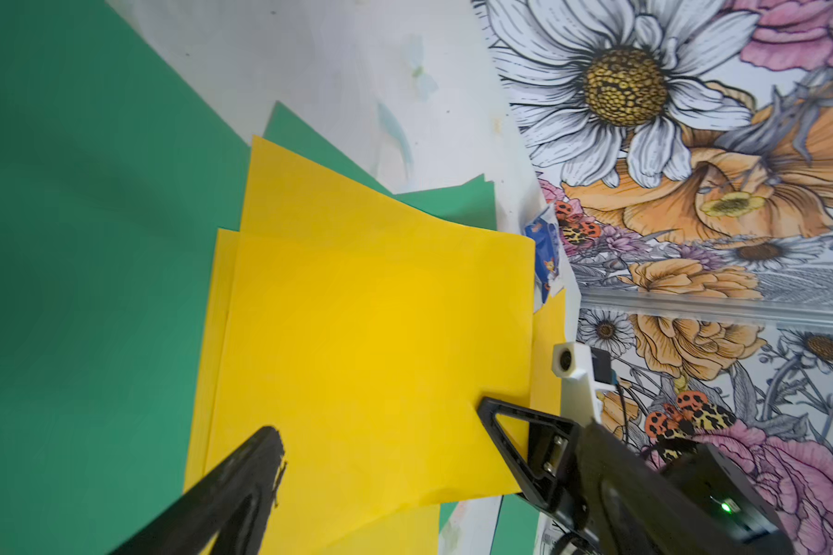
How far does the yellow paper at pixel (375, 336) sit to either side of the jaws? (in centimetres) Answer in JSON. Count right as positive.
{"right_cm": -4}

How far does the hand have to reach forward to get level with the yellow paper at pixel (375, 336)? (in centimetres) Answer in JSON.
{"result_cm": 11}

